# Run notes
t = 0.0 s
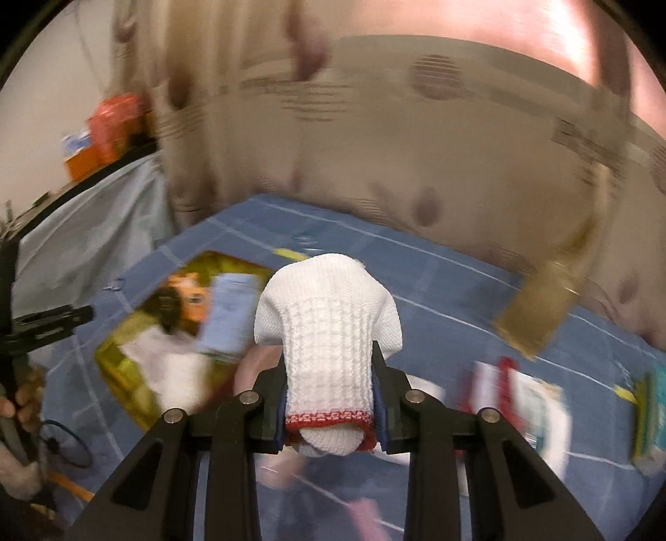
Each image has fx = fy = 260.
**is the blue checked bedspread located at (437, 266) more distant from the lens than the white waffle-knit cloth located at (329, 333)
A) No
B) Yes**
B

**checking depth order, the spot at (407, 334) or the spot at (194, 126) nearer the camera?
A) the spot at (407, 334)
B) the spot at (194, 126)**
A

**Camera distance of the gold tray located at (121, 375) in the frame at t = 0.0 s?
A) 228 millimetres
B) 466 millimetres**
A

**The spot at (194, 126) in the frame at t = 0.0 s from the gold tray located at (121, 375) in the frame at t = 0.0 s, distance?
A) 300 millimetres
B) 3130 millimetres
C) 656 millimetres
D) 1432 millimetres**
C

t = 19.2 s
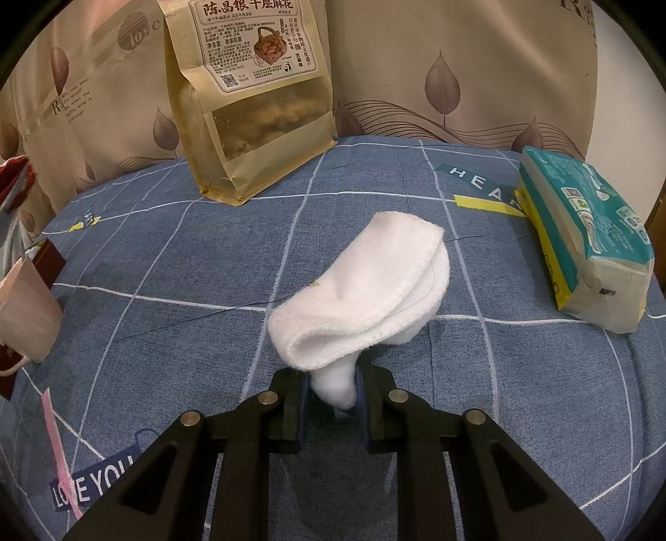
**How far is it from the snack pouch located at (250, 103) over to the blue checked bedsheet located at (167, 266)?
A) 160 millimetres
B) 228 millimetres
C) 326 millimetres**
A

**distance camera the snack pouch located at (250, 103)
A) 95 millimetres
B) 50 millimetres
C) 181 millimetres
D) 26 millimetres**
C

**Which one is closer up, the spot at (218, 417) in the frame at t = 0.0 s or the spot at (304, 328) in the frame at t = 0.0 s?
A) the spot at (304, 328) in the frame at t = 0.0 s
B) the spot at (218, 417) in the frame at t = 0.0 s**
B

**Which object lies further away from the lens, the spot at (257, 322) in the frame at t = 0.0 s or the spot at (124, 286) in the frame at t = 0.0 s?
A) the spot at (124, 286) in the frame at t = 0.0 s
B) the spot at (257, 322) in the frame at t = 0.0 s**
A

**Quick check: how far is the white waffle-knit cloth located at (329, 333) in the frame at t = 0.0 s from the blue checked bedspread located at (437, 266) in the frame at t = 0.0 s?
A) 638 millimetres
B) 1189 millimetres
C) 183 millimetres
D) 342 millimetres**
D

